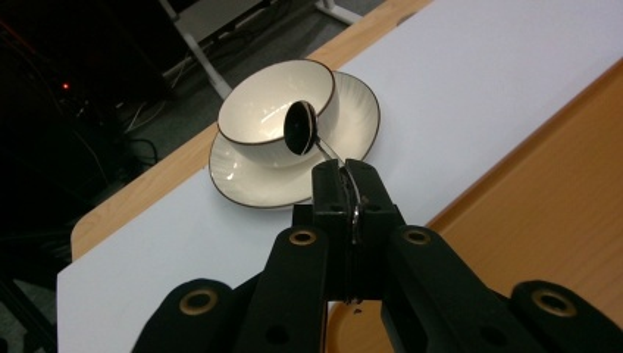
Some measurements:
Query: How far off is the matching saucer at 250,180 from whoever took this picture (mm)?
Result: I'd estimate 328 mm.
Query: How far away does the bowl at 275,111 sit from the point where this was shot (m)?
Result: The camera is 0.336 m from the bowl at 275,111.
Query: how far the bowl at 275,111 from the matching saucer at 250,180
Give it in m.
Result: Roughly 0.077 m.
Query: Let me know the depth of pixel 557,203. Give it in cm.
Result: Estimated at 22.4 cm.
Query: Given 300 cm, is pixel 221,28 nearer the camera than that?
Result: Yep
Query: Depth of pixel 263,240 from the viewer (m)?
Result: It's about 0.293 m away.
